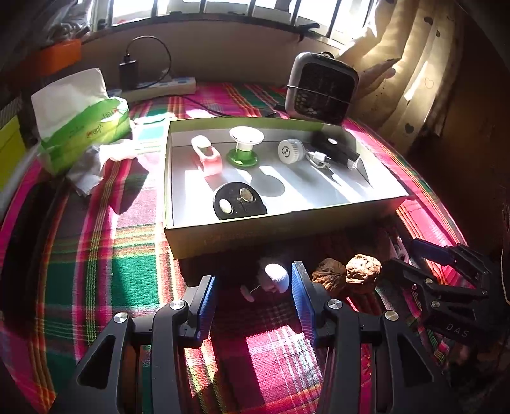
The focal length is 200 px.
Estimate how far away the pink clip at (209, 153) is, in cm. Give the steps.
Physical span ≈ 1.9 cm
Endpoints: (198, 157), (218, 151)
Apparent span = √((218 − 198)² + (157 − 151)²) = 21 px
Depth = focal length × physical span / apparent span = 200 × 1.9 / 21 = 18.1 cm
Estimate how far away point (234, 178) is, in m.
0.19
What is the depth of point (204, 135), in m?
0.21
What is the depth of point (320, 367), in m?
0.09
